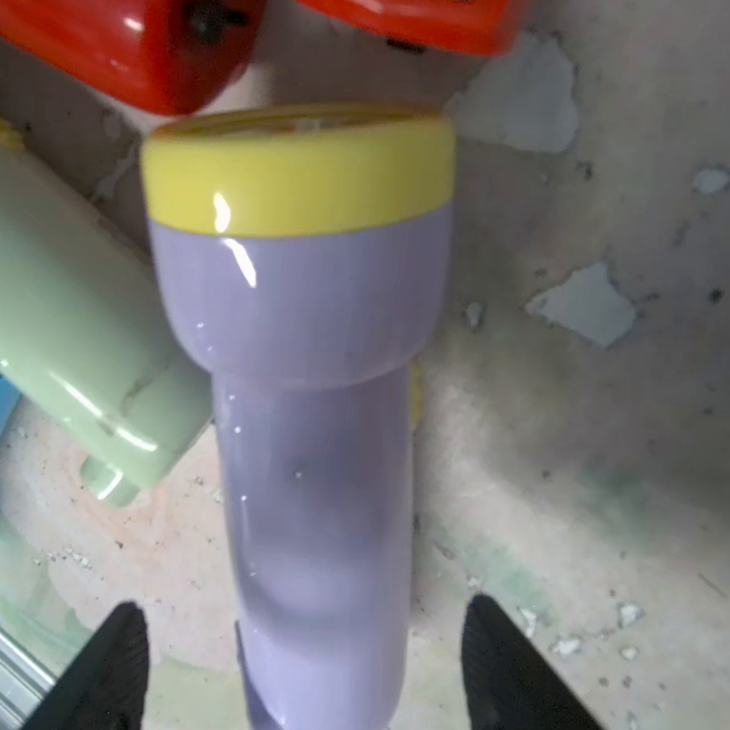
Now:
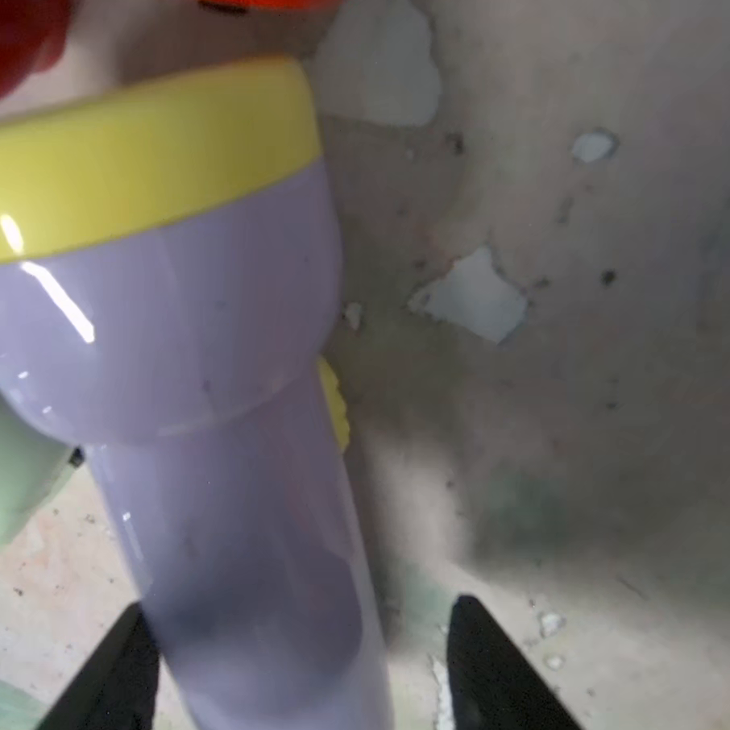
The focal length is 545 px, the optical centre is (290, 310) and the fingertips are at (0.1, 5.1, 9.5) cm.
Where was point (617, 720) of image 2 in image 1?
[685, 716]
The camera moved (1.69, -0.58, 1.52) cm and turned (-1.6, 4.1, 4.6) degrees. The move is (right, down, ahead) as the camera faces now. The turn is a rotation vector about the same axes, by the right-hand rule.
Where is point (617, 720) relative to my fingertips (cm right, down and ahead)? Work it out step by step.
Same point in image 1: (685, 716)
Lens distortion: small
Without the rotation = (685, 716) rotated by (1.6, -4.1, -4.6) degrees = (650, 645)
Disparity in y = 645 - 720 = -75 px
Pixels from centre = 645 - 310 = 335 px
Depth = (focal length × move down - pixels from centre × move ahead) / disparity = (545 × (-0.58) - 335 × 1.52) / (-75) = (-316.1 - 509.2) / (-75) = -825.3 / (-75) = 11.0 cm
Right of the camera ≈ 6.6 cm
Down from the camera ≈ 7.7 cm
From the fingertips = (right, down, depth) - fingertips = (6.6, 7.7, 11.0) - (0.1, 5.1, 9.5) = (6.5, 2.6, 1.5) cm
Would closing now pinch that exact spot? no
